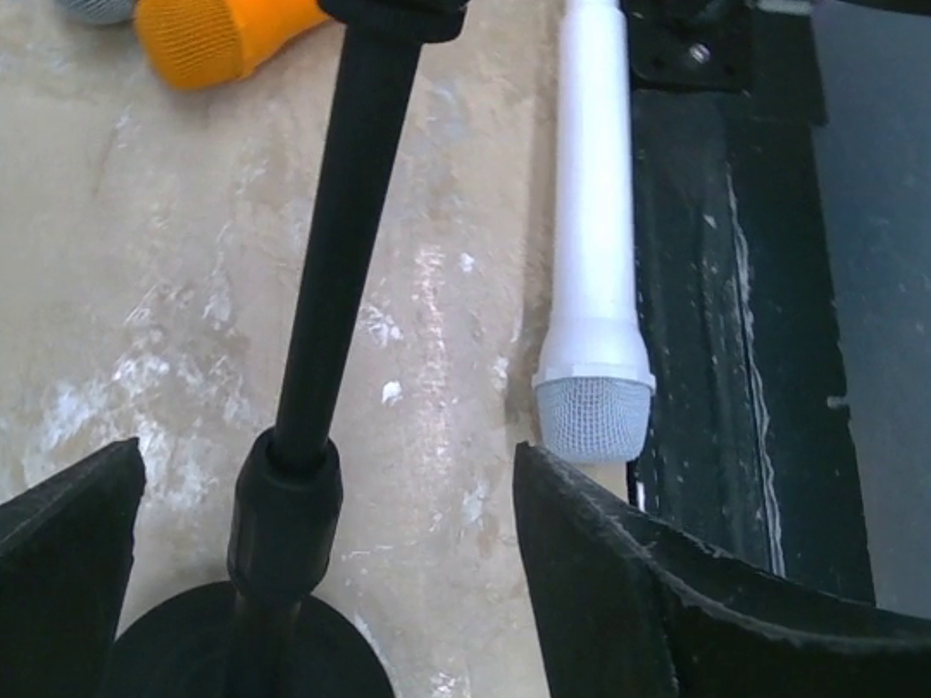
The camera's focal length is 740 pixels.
Question: With a horizontal ruler's zero at the left edge of the photo, which has the smaller reading, the orange microphone at (x=216, y=19) or the white microphone at (x=590, y=381)?
Answer: the orange microphone

Question: With the gripper at the image centre, which of its sides is more likely to bump the orange microphone at (x=216, y=19), left or right?
Answer: left

Question: If the camera image were mistakenly flipped horizontally, would the white microphone at (x=590, y=381) appear to the left or right of the gripper?
Answer: left

